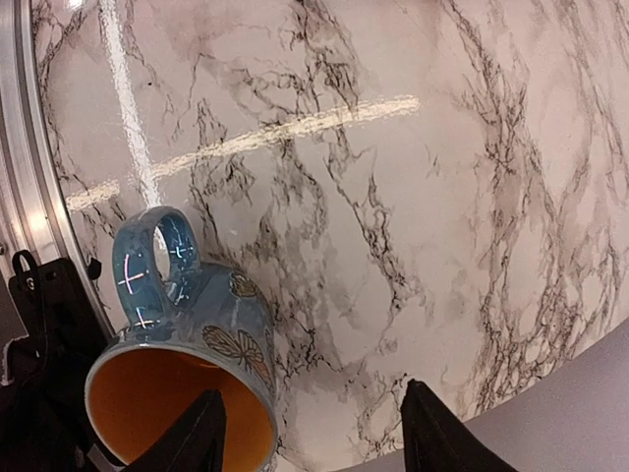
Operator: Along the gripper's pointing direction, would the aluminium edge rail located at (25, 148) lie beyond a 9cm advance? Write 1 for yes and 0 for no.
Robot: 1
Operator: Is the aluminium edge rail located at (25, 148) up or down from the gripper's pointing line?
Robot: up
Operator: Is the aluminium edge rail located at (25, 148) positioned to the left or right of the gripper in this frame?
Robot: left
